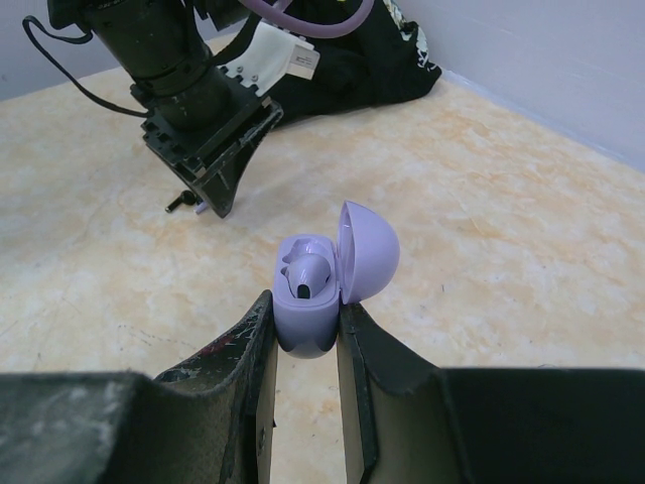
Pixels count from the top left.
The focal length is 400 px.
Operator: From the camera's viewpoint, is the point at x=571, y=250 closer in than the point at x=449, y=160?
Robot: yes
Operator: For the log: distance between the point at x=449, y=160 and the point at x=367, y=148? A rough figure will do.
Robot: About 4 inches.
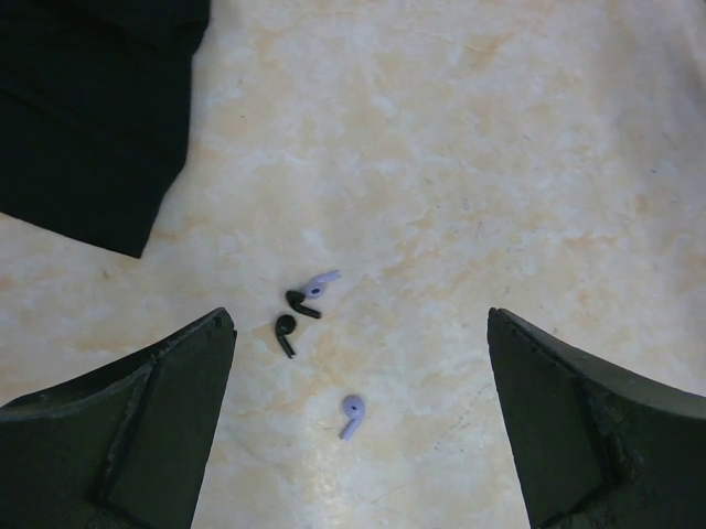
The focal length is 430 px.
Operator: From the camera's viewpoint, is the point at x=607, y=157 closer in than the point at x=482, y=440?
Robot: no
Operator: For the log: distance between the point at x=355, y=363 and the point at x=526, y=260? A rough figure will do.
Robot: About 7 inches.
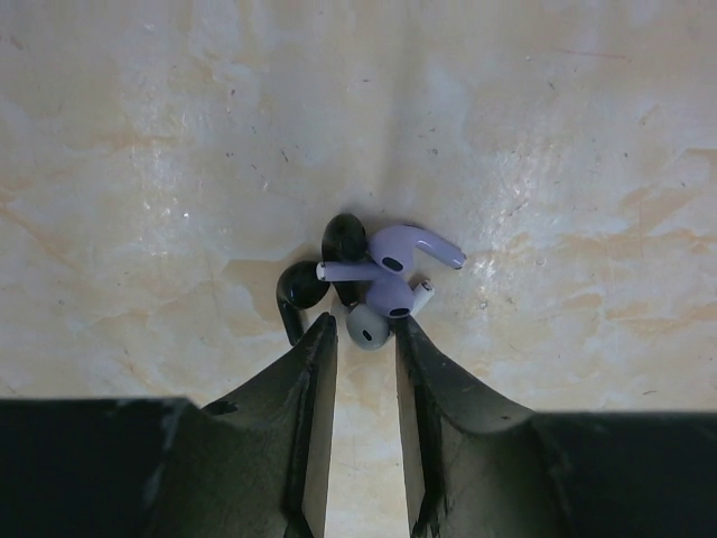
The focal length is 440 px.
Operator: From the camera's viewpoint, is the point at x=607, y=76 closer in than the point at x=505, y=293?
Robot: yes
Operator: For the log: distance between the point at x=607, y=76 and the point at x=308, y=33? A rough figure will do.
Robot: About 3 inches.
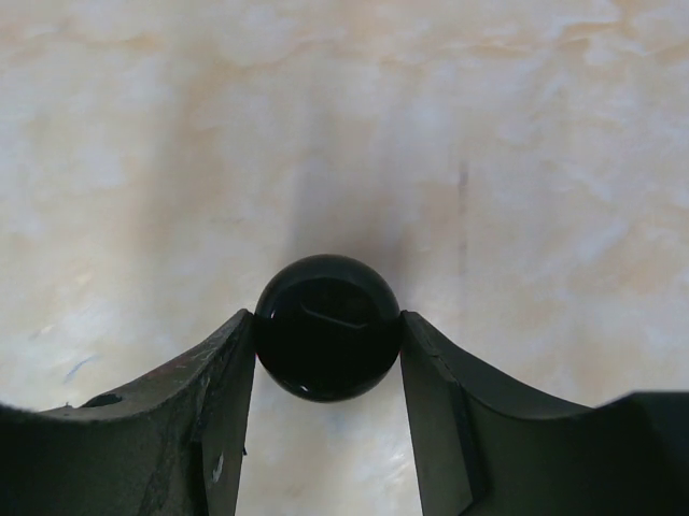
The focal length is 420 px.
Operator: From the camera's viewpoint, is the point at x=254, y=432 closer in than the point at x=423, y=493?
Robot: no
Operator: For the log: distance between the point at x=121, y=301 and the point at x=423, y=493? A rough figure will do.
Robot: About 5 inches.
